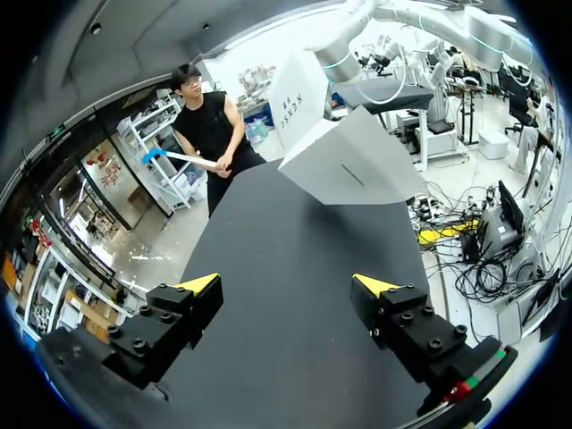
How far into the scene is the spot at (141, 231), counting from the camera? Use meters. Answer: about 3.22 m
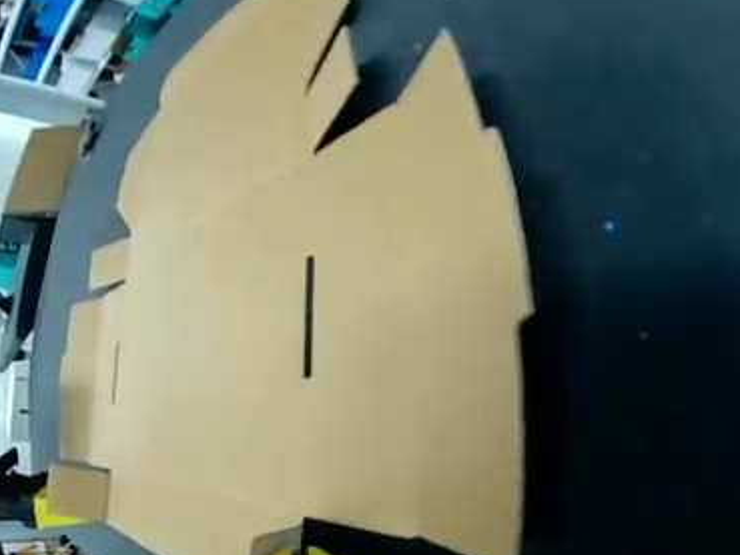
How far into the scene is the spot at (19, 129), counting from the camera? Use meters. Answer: about 2.39 m
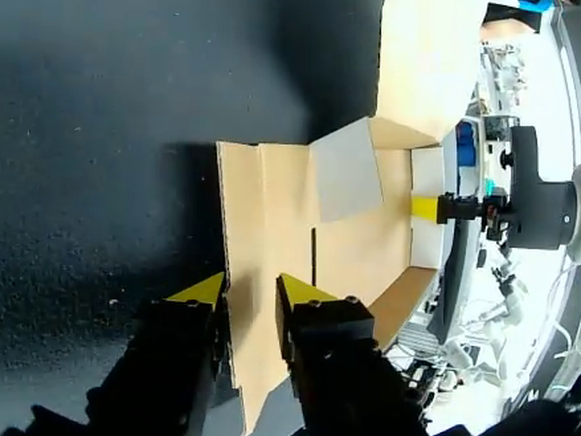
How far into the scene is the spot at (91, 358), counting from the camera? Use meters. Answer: about 0.07 m
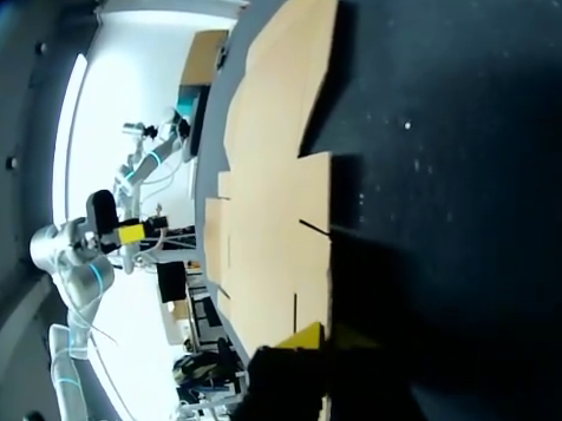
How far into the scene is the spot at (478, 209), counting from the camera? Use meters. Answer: about 0.06 m
